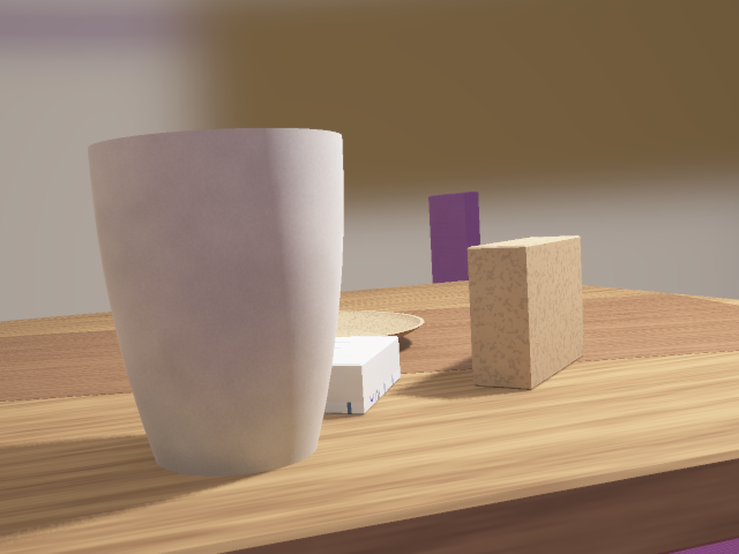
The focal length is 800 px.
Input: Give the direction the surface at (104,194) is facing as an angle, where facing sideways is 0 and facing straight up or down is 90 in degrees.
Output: 3
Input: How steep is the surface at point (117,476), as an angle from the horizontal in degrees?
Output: 0
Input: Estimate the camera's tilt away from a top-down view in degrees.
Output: 86
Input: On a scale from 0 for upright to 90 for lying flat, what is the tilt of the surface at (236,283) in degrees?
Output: 6
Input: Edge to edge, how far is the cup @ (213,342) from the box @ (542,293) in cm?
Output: 9.2
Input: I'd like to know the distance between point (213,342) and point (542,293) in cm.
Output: 18.9
